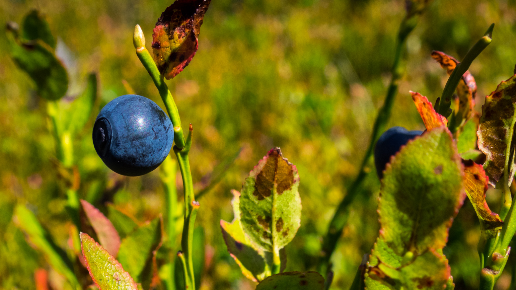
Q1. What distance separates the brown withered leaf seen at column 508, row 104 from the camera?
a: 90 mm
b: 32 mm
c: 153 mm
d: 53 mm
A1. d

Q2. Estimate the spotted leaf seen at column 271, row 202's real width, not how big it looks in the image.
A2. 7 mm

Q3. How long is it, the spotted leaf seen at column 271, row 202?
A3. 11 mm

